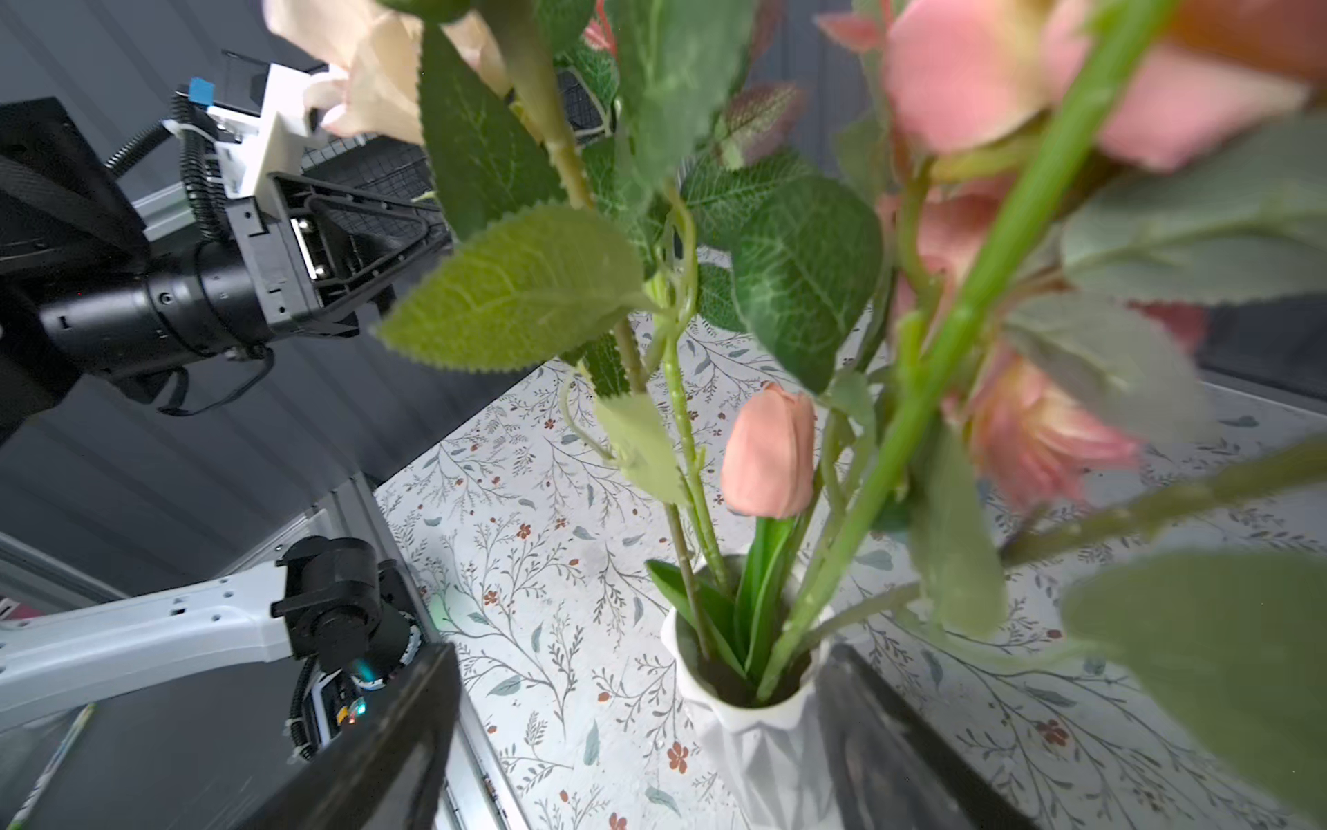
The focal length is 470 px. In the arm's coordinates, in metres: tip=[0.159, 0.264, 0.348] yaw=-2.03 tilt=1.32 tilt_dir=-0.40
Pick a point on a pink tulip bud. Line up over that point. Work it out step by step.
Pink tulip bud: pixel (768, 454)
Spot straight below the gripper: below the picture
Offset right in the picture ≈ 0.041 m
Offset up in the picture ≈ 0.074 m
Picture right, in the arm's axes = (cos(yaw), sin(yaw)) = (cos(-2.03), sin(-2.03)) = (-0.443, -0.896)
Picture up, in the arm's axes = (-sin(yaw), cos(yaw)) = (0.896, -0.443)
Move = offset right · picture right + offset up · picture up = 0.041 · (-0.443, -0.896) + 0.074 · (0.896, -0.443) = (0.048, -0.070) m
New position = tip + move = (0.159, 0.264) + (0.048, -0.070) = (0.207, 0.194) m
Distance to move = √(0.048² + (-0.070)²) = 0.085 m
Lined up before the move (within 0.02 m)? 0.085 ≥ 0.02, so no
